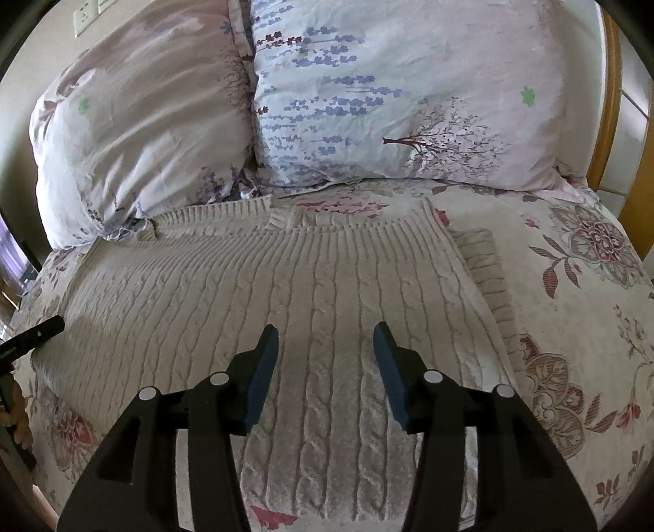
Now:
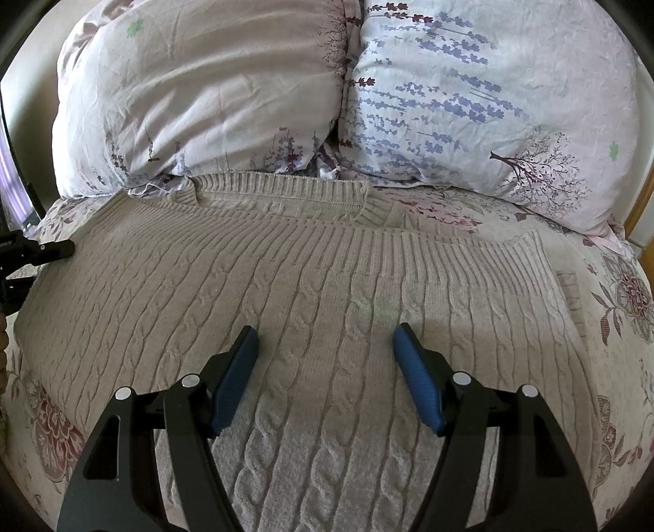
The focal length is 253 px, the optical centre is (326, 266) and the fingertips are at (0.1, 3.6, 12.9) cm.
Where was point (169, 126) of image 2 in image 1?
[125, 181]
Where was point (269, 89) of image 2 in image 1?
[189, 138]
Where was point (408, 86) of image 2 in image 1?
[294, 103]
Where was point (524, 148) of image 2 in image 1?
[417, 124]
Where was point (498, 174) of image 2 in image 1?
[397, 156]
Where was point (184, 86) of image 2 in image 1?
[130, 148]
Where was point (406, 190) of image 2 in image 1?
[318, 192]
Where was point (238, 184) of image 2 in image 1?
[182, 217]
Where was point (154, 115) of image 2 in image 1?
[112, 174]
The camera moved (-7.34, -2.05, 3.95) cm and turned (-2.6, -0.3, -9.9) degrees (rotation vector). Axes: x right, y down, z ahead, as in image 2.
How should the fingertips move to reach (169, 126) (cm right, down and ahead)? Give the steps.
In image 1: (125, 181)
Lens distortion: too large to triangulate
Estimated depth ~ 18.2 cm
Right of the camera ~ -15.2 cm
Down from the camera ~ -13.6 cm
Offset = (right, down, depth) - fingertips = (-15.2, -13.6, 18.2) - (0.1, 3.6, 12.9) = (-15.3, -17.2, 5.3) cm
Between the fingers? no
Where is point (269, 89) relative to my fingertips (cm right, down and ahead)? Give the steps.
In image 1: (189, 138)
Lens distortion: too large to triangulate
Estimated depth ~ 17.7 cm
Right of the camera ~ -5.0 cm
Down from the camera ~ -15.4 cm
Offset = (right, down, depth) - fingertips = (-5.0, -15.4, 17.7) - (0.1, 3.6, 12.9) = (-5.1, -19.0, 4.8) cm
Between the fingers? no
